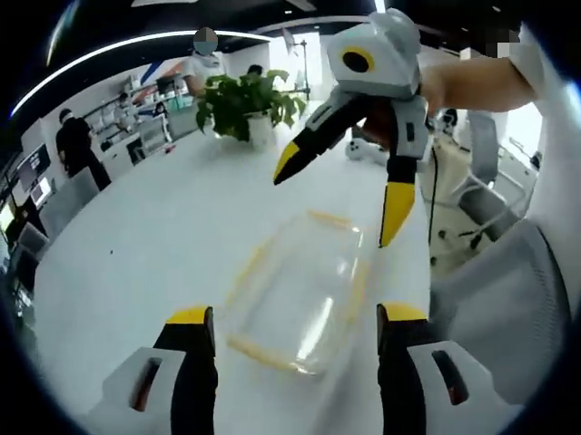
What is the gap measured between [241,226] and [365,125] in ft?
0.839

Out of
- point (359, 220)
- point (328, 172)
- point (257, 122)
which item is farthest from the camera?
point (257, 122)

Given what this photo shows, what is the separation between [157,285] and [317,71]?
219.89 inches

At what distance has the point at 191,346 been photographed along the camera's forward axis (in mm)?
62

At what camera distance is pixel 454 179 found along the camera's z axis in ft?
6.061

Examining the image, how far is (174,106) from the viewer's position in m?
2.663

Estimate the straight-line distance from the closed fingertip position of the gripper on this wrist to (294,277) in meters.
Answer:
0.132

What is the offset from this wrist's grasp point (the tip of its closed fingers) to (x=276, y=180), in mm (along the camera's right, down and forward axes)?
(-18, -90, 80)

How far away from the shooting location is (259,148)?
1.955 ft

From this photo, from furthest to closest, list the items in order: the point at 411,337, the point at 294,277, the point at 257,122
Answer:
the point at 257,122
the point at 294,277
the point at 411,337

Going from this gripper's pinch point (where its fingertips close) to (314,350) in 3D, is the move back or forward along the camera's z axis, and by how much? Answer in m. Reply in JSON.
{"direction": "forward", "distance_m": 0.053}

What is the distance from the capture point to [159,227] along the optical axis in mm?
340

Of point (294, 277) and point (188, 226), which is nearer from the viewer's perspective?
point (294, 277)

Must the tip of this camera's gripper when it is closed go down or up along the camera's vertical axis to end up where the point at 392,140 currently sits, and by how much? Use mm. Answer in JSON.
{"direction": "up", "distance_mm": 112}

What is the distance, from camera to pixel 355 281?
242mm

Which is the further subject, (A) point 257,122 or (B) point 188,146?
(B) point 188,146

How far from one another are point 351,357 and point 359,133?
60.8 centimetres

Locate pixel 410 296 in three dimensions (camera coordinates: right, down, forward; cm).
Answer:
(15.7, 10.8, 21.3)

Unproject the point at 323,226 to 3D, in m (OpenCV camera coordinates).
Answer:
(0.047, 0.014, 0.327)

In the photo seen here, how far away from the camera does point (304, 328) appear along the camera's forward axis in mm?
198

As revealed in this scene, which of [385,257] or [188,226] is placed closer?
[385,257]

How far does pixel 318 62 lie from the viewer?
3894 millimetres

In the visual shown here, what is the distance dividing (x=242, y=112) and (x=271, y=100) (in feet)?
0.356

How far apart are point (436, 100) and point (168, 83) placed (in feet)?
13.223

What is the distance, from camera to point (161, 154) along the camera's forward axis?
0.752 metres

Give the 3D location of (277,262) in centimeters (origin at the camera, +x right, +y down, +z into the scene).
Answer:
(-2.7, 6.4, 27.4)

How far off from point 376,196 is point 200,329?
0.394m
